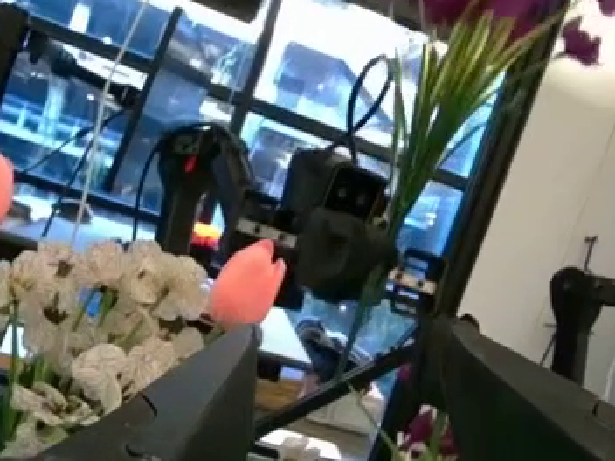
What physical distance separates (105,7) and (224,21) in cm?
65.6

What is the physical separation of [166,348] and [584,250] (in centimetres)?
354.9

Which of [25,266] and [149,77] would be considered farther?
[149,77]

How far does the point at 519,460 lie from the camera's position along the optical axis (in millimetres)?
75

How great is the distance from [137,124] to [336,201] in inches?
27.92

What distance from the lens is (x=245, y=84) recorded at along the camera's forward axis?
3.402m

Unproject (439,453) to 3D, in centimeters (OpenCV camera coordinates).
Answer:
(6.4, 10.9, 27.1)

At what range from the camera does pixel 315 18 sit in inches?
135.80

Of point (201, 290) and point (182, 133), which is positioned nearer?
point (201, 290)

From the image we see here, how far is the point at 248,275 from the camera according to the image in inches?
11.39

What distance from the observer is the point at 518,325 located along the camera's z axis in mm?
3396

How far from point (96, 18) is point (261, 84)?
97.9 cm

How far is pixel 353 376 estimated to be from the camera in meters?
0.772

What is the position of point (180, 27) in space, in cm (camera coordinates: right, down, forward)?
(-23.3, -37.2, 104.8)

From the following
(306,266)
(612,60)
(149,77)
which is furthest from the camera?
(612,60)

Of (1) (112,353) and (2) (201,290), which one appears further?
(2) (201,290)

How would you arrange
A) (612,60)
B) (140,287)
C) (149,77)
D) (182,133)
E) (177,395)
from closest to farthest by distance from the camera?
1. (177,395)
2. (140,287)
3. (182,133)
4. (149,77)
5. (612,60)

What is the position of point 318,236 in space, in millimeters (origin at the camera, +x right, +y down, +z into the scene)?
(8, 5, 415)

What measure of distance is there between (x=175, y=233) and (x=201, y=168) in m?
0.091

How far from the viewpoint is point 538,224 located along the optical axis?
3.283 metres

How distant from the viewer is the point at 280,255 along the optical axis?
16.84 inches

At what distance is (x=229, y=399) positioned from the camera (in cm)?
7.5

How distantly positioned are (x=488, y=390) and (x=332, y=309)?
1.128 ft
